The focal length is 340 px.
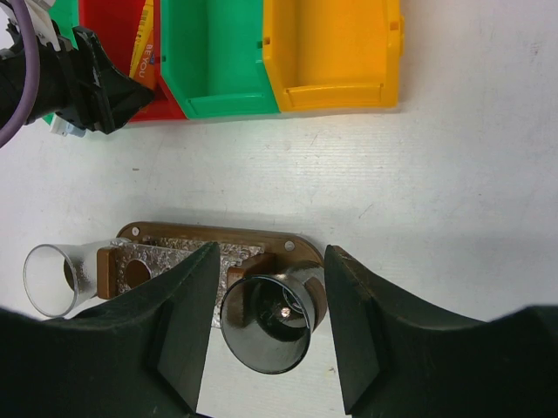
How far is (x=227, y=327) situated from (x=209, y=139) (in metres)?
0.24

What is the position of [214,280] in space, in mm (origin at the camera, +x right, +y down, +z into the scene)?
(-25, 29, 136)

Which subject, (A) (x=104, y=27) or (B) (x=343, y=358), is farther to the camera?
(A) (x=104, y=27)

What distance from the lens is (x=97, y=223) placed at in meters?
0.53

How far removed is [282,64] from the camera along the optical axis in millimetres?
337

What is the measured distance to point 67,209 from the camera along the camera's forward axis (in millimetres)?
550

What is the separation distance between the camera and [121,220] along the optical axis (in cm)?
50.9

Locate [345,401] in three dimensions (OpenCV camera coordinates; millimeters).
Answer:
(21, 59, 104)

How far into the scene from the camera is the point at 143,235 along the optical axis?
46.0cm

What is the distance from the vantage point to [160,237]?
17.28 inches

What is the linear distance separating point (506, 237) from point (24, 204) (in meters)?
0.71

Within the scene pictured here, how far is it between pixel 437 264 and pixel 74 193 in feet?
1.74

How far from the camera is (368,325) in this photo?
0.08m

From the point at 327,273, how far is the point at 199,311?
54 millimetres

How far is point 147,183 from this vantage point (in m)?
0.49

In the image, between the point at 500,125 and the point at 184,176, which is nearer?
the point at 500,125

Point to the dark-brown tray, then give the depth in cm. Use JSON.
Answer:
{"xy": [217, 233], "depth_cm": 41.9}

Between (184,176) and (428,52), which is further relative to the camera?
(184,176)
